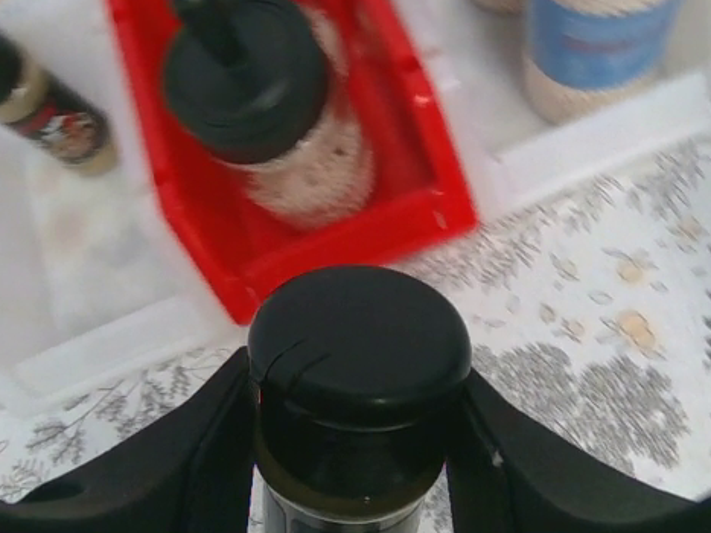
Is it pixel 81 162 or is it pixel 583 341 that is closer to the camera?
pixel 583 341

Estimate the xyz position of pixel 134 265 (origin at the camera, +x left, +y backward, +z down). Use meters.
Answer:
(0.120, -0.358, 0.000)

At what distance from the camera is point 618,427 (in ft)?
0.91

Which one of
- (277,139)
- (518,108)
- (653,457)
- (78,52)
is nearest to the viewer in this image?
(277,139)

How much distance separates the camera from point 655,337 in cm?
28.5

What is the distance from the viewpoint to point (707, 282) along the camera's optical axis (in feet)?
0.94

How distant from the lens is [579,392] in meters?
0.29

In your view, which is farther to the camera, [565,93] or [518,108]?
[518,108]

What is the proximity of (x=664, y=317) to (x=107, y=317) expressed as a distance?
279 millimetres

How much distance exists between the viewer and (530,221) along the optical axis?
1.024 feet

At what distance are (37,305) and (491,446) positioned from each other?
32.7 centimetres

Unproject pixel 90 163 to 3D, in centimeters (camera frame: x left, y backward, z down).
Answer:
(14.9, -37.1, -5.8)

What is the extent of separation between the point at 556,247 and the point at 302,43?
150 millimetres

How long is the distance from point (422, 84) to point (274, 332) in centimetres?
16.7

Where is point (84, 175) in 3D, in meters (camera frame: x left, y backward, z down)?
(0.158, -0.383, -0.053)

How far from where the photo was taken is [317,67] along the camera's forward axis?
0.24 m

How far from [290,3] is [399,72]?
51 mm

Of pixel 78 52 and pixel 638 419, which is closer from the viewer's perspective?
pixel 638 419

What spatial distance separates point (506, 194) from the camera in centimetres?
27.9

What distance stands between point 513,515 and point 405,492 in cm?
4.3

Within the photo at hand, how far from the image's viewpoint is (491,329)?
0.994ft

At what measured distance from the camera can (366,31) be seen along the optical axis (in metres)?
0.30

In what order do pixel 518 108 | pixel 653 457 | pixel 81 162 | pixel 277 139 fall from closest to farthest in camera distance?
1. pixel 277 139
2. pixel 653 457
3. pixel 518 108
4. pixel 81 162
